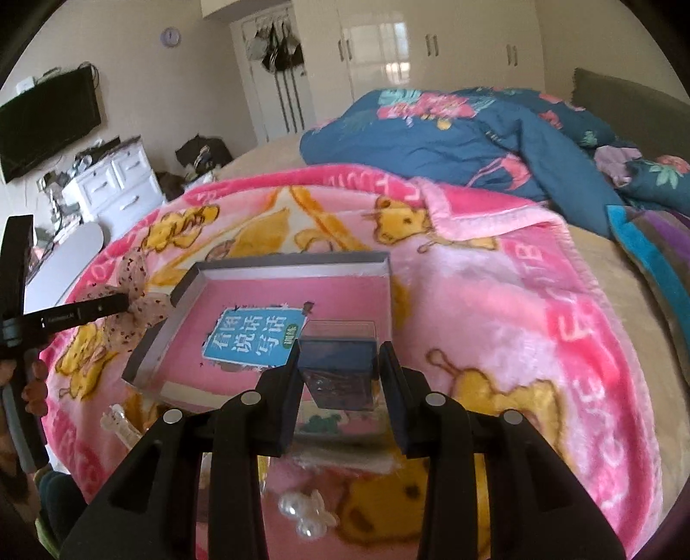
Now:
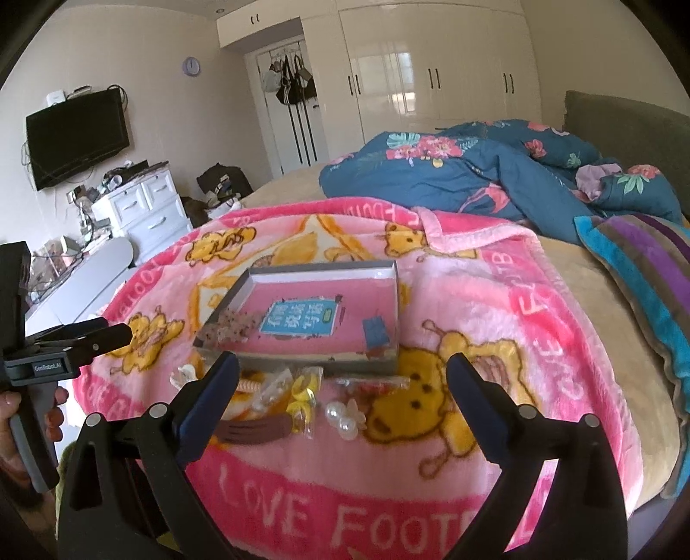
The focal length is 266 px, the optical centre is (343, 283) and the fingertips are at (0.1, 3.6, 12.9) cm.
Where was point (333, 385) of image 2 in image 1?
[289, 468]
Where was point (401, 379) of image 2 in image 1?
[390, 461]
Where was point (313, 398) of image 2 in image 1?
[262, 482]
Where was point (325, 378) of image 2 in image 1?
[277, 455]
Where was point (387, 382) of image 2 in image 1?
[369, 468]
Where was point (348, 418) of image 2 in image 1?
[311, 520]
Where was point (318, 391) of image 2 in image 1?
[268, 474]
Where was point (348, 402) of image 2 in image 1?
[311, 494]
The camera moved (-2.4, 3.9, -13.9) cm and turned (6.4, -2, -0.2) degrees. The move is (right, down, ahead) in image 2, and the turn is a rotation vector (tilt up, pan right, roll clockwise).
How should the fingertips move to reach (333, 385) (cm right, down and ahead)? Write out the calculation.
Same point in image 1: (289, 468)
Lens distortion: too large to triangulate
Estimated depth ≈ 28.4 cm
Right of the camera ≈ -1.1 cm
Down from the camera ≈ 11.6 cm
From the fingertips = (right, down, depth) − fingertips = (-1.1, 11.6, 28.4) − (0.1, 3.6, 12.9) = (-1.2, 8.0, 15.5) cm
If I closed now, would that point be between the fingertips? no
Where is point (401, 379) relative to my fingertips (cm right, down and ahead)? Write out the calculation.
Same point in image 1: (390, 461)
Lens distortion: too large to triangulate
Estimated depth ≈ 27.6 cm
Right of the camera ≈ 6.4 cm
Down from the camera ≈ 10.8 cm
From the fingertips = (right, down, depth) − fingertips = (6.4, 10.8, 27.6) − (0.1, 3.6, 12.9) = (6.3, 7.2, 14.7) cm
If I closed now, would that point be between the fingertips? no
